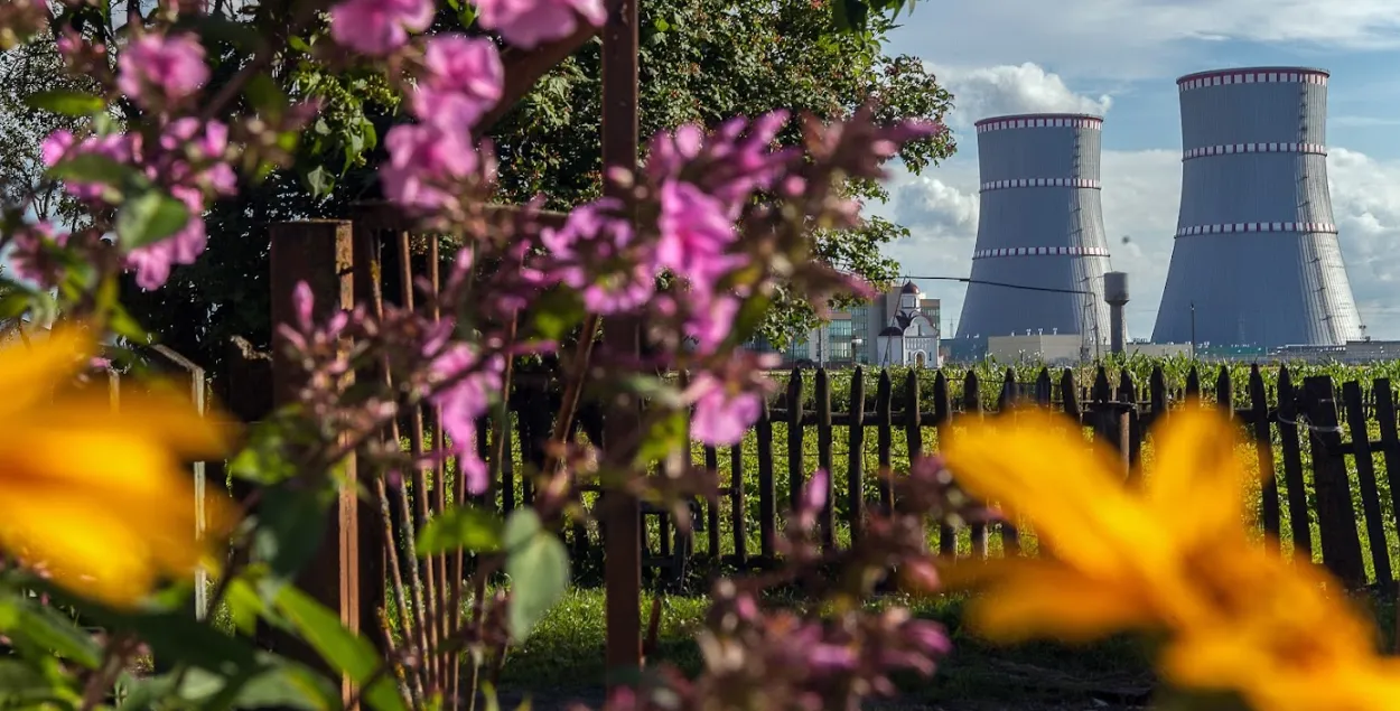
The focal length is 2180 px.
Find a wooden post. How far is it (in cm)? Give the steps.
Pixel: (329, 296)
Edges: (304, 224), (346, 699)
Size in pixels = sqrt((346 - 304)**2 + (699 - 224)**2) = 477 px
Physical size ~ 90.0 cm
Depth = focal length * physical size / size in pixels = 2180 * 90.0 / 477 = 411.3 cm
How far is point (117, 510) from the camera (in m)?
2.511
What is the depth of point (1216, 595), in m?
2.496
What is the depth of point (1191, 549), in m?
2.501
